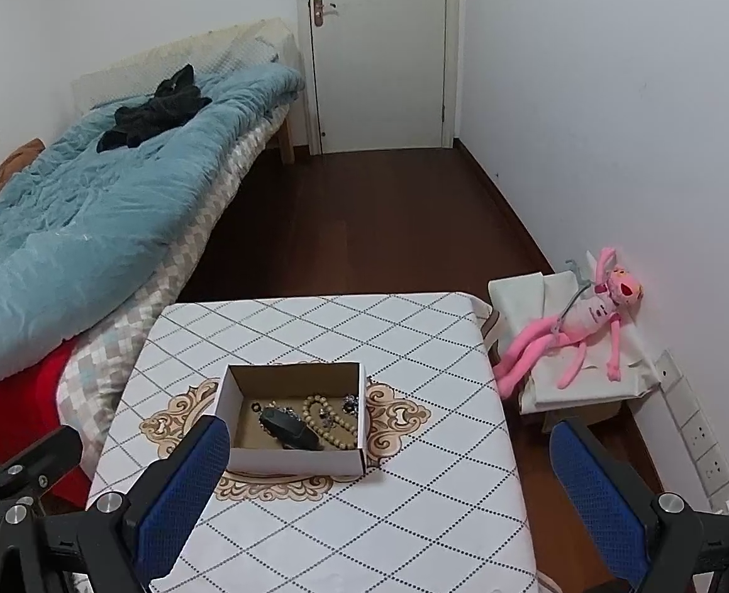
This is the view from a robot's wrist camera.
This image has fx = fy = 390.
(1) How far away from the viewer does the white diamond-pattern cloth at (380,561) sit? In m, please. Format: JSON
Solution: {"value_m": 0.339}
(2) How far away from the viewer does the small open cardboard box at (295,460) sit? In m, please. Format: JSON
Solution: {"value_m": 0.391}
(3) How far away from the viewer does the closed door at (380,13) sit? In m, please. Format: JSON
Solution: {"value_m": 1.767}
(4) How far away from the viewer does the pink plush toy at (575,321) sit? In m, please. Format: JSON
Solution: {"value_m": 0.838}
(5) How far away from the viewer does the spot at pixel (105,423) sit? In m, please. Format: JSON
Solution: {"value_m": 0.496}
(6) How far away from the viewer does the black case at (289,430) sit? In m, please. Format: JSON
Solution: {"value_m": 0.417}
